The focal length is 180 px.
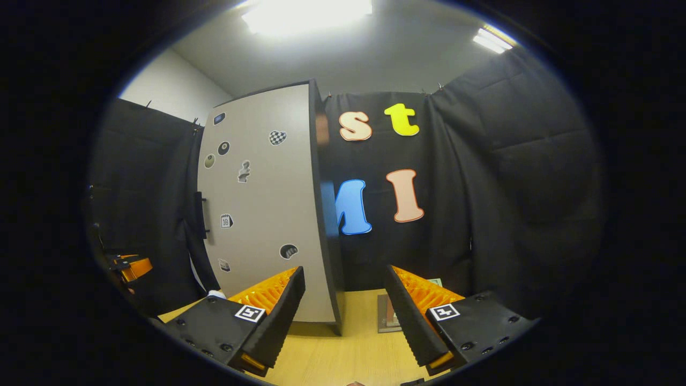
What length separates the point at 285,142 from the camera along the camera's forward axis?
1.324 ft

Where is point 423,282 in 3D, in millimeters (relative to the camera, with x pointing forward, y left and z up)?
(104, -60, -74)

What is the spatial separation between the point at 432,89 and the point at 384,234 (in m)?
1.275

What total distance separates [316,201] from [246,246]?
0.244 metres

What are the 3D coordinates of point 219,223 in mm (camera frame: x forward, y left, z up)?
(383, 353, -86)

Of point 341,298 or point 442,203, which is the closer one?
point 341,298

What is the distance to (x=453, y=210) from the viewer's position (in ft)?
2.475

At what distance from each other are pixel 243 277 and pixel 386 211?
0.730 metres

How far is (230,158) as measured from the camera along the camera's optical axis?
39.9 centimetres

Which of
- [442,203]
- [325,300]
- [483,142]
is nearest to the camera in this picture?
[325,300]

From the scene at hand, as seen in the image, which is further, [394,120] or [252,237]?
[394,120]

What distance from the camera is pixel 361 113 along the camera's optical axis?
969 mm

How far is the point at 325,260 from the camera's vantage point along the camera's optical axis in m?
0.398

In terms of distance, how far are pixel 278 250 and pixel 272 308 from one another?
0.350 metres

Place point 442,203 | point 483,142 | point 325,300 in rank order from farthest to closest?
point 442,203 → point 483,142 → point 325,300

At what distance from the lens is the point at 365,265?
84.3 cm

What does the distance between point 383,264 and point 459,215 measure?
50.0 cm

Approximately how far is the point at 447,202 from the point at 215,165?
1.013 metres

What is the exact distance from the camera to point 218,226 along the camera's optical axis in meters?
0.382

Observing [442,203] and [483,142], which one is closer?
[483,142]

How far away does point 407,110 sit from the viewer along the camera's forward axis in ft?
3.029

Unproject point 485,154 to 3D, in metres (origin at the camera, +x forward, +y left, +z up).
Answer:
(0.552, -0.648, 0.222)

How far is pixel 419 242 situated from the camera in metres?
0.816
